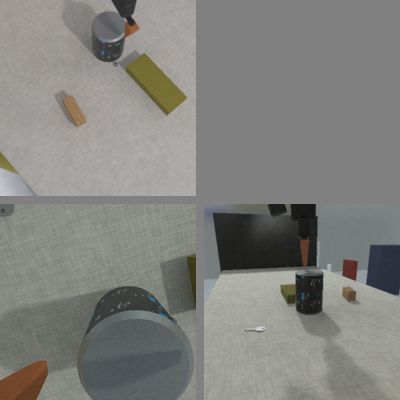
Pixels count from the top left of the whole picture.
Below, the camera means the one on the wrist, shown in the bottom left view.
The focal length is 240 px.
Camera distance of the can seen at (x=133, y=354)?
About 14.1 cm
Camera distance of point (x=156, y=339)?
About 13.8 cm
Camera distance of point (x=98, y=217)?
About 23.3 cm
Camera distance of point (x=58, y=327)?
About 25.8 cm
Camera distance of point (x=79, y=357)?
About 14.7 cm
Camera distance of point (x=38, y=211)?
About 23.6 cm
